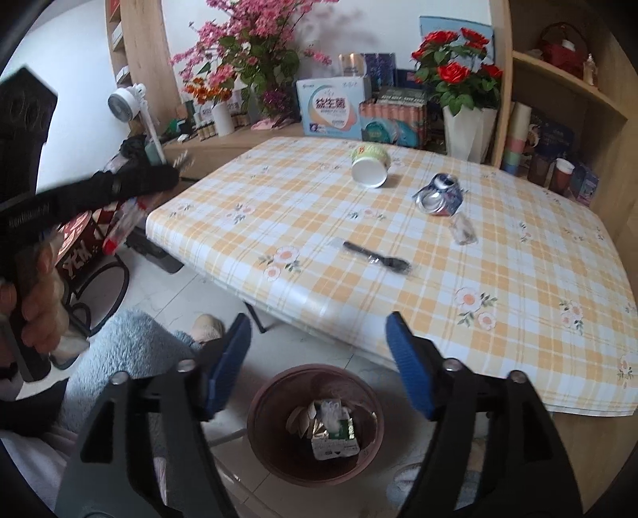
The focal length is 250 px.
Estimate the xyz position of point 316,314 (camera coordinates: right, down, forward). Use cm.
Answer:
(-0.4, 7.3, 29.9)

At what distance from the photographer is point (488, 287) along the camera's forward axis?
0.279 meters

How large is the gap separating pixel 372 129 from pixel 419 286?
1.913 ft

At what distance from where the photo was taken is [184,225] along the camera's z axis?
475 mm

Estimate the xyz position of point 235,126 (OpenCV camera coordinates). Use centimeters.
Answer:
(-50.8, -77.8, 127.7)

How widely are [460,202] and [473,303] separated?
240 millimetres

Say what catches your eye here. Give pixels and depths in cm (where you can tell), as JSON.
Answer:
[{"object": "clear wrapper", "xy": [463, 231]}, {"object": "tipped paper cup", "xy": [370, 167], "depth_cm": 44.9}, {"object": "bench", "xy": [518, 279], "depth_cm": 27.7}, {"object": "crushed can", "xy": [439, 197], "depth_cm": 39.5}]

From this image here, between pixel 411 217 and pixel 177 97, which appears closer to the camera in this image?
pixel 411 217

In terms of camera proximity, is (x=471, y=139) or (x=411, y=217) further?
(x=471, y=139)

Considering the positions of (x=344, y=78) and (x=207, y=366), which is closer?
(x=207, y=366)

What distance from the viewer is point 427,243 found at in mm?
353

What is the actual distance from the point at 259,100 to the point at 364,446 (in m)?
1.434

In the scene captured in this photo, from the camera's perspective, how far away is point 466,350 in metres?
0.227

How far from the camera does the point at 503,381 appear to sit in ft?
0.201

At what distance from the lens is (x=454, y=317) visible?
0.258 meters

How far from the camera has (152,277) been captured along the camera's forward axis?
3.593 feet

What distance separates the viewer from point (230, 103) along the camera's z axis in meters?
1.204

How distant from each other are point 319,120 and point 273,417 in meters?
0.964
